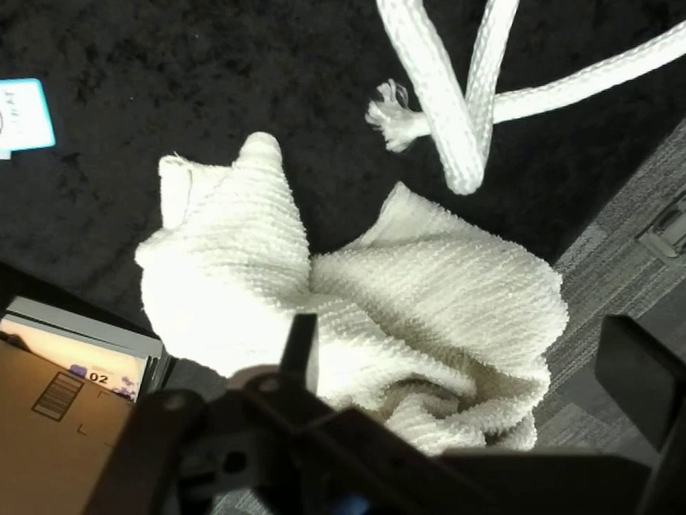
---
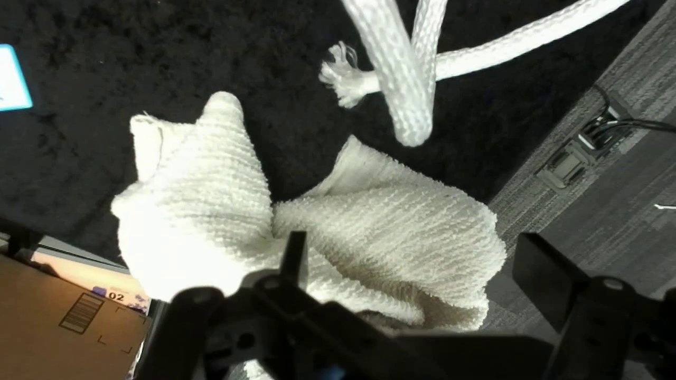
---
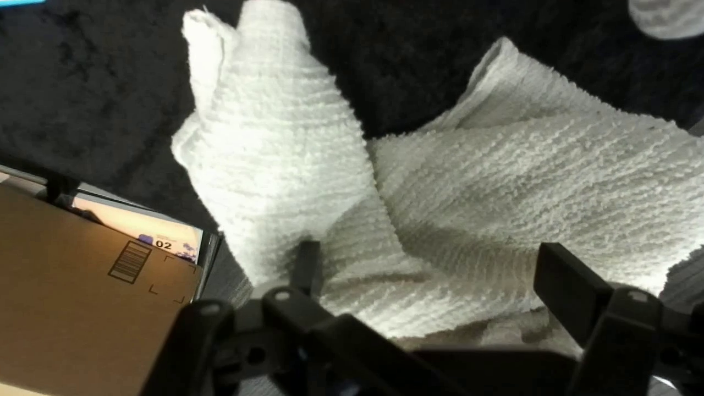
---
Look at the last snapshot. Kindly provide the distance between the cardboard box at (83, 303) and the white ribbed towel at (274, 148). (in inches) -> 21.7 inches.
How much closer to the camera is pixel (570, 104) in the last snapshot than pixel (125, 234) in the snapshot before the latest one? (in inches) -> 1.3 inches.
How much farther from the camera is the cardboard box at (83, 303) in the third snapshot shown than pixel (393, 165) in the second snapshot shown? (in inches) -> 12.8 inches.
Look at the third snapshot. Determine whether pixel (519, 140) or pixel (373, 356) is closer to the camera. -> Pixel (373, 356).
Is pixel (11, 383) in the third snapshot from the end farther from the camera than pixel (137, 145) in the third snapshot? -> Yes.
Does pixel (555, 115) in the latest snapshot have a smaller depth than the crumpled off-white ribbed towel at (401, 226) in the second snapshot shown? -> Yes.
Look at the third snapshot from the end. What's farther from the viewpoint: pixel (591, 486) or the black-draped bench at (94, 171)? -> The black-draped bench at (94, 171).
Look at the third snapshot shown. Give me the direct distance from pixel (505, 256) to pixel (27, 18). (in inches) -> 8.3 inches.
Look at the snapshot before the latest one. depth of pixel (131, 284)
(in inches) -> 26.8 inches.
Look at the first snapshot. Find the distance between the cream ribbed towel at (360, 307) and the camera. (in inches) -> 10.6 inches.
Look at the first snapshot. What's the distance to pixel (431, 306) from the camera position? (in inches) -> 10.4 inches.
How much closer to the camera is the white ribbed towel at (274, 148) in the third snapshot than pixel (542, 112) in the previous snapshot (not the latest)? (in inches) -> 3.4 inches.
